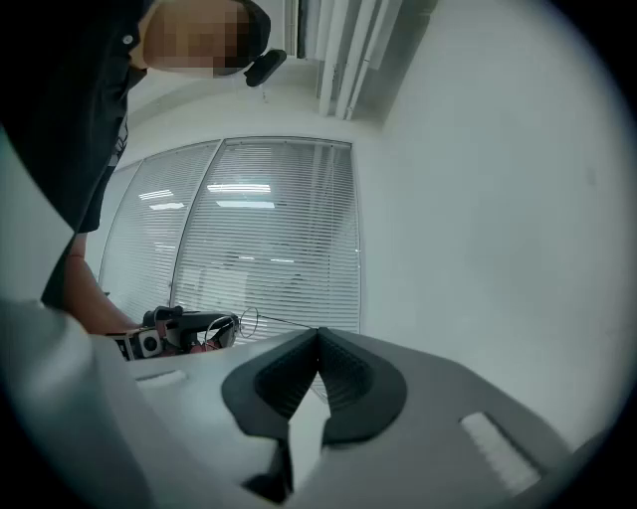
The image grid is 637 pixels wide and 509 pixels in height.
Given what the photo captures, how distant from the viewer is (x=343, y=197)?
88.0 centimetres

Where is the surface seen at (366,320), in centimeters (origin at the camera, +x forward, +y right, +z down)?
(65.6, 22.3, 31.3)

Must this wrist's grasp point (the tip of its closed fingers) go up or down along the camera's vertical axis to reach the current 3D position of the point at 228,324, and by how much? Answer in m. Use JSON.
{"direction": "down", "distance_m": 0.042}

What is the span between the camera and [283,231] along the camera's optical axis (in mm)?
781

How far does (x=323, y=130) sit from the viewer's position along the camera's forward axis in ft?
3.289

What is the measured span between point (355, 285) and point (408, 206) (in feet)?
1.758

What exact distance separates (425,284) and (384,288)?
0.635 ft

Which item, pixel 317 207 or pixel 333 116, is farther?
pixel 333 116

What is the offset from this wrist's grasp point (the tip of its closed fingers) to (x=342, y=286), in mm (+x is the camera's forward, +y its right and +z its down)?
(627, 124, 110)

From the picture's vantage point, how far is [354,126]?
103.3 cm

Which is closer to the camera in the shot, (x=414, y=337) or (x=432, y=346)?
(x=432, y=346)

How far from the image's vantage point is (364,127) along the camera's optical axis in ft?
3.388

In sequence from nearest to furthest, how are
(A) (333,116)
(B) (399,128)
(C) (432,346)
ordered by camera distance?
(C) (432,346) < (B) (399,128) < (A) (333,116)

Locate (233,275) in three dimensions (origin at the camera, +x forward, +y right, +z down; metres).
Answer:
(0.692, -0.431, 0.109)

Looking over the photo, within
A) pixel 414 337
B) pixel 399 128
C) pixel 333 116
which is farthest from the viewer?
pixel 333 116

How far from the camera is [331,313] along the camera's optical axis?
0.690 metres

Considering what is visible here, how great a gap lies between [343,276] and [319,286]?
0.131 meters

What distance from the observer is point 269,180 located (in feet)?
2.833

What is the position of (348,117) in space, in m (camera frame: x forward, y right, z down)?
(1.021, 0.254, -1.178)

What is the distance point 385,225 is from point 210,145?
1470 millimetres

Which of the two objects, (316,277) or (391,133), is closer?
(316,277)

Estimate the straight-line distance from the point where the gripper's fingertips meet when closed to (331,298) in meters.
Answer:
0.631

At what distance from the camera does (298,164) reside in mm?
919

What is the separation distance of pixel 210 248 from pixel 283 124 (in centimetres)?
113.7

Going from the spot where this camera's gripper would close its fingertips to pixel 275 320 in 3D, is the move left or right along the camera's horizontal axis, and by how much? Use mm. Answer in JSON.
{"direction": "left", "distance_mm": 199}

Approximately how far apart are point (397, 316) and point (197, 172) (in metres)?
1.562

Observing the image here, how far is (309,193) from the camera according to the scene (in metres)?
0.863
